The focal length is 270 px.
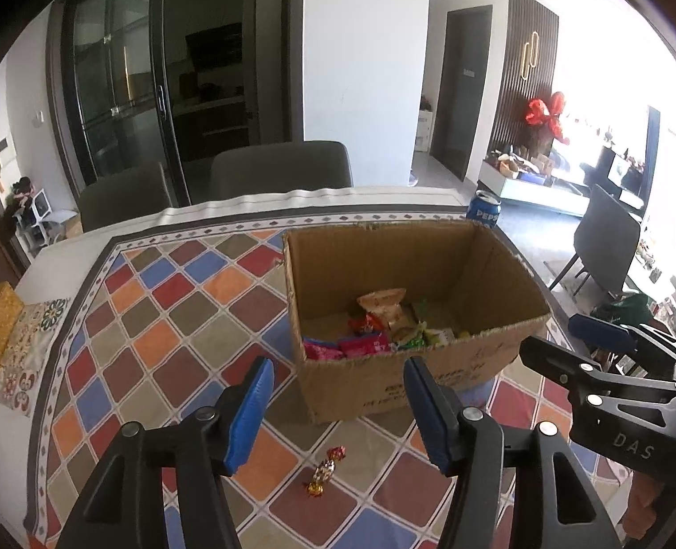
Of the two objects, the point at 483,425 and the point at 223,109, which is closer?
the point at 483,425

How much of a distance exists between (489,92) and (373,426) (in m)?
2.804

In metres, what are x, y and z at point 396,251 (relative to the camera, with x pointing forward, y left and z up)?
(0.301, -0.065, 0.026)

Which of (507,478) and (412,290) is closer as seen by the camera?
(507,478)

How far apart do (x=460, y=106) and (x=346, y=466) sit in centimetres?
360.9

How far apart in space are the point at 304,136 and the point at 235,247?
3.247 ft

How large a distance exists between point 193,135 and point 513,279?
138.80 inches

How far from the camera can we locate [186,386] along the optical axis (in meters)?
0.285

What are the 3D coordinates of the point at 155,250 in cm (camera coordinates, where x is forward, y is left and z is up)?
(49.0, 39.0, 5.8)

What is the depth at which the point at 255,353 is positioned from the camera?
0.328 meters

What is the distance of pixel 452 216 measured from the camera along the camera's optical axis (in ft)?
1.976

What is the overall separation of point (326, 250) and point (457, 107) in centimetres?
349.4

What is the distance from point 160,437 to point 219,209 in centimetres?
62.3

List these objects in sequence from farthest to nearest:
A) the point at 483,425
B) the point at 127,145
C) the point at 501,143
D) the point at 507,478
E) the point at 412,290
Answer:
the point at 501,143
the point at 127,145
the point at 412,290
the point at 507,478
the point at 483,425

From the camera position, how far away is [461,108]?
8.620 feet

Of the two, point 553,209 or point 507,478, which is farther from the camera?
point 553,209

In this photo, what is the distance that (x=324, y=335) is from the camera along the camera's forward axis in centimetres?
33.9

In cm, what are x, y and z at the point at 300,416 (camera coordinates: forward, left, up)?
(27.1, 4.1, -15.6)

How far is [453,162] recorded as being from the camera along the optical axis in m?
2.923

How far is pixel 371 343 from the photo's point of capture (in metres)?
0.295

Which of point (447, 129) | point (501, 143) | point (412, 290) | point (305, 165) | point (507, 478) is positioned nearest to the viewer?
point (507, 478)

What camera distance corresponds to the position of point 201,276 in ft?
1.412

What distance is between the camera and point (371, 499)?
202 millimetres
